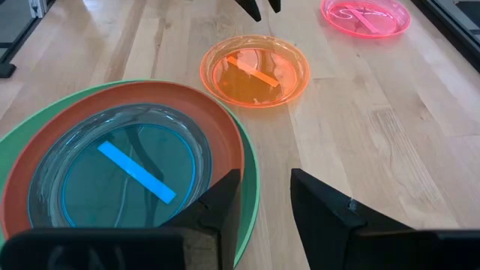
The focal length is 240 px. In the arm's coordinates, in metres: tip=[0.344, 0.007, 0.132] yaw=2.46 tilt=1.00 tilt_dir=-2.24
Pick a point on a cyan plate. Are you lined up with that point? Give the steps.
Cyan plate: at (127, 172)
Spot straight below the gripper: (255, 248)
Gap right in the picture ~ -0.121 m
Gap up in the picture ~ 0.059 m
Picture right, in the arm's axes = (cos(yaw), sin(yaw)) = (cos(2.46), sin(2.46)) = (-0.777, 0.630)
Picture up, in the arm's axes = (-sin(yaw), cos(yaw)) = (-0.630, -0.777)
Move = gap right * picture right + gap up * picture up = -0.121 * (-0.777, 0.630) + 0.059 * (-0.630, -0.777) = (0.057, -0.122) m
Target = tip + move = (0.344, 0.007) + (0.057, -0.122) = (0.401, -0.115) m
Distance to move = sqrt(0.057**2 + (-0.122)**2) = 0.135 m
Lined up (within 0.02 m)? 0.135 >= 0.02, so no
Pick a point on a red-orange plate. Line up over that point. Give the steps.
Red-orange plate: at (217, 120)
Spot straight below the gripper: (255, 248)
Gap right in the picture ~ -0.037 m
Gap up in the picture ~ 0.111 m
Picture right, in the arm's axes = (cos(yaw), sin(yaw)) = (cos(2.46), sin(2.46)) = (-0.777, 0.630)
Picture up, in the arm's axes = (-sin(yaw), cos(yaw)) = (-0.630, -0.777)
Move = gap right * picture right + gap up * picture up = -0.037 * (-0.777, 0.630) + 0.111 * (-0.630, -0.777) = (-0.041, -0.110) m
Target = tip + move = (0.344, 0.007) + (-0.041, -0.110) = (0.303, -0.103) m
Distance to move = sqrt((-0.041)**2 + (-0.110)**2) = 0.117 m
Lined up before moving (within 0.02 m)? 0.117 >= 0.02, so no
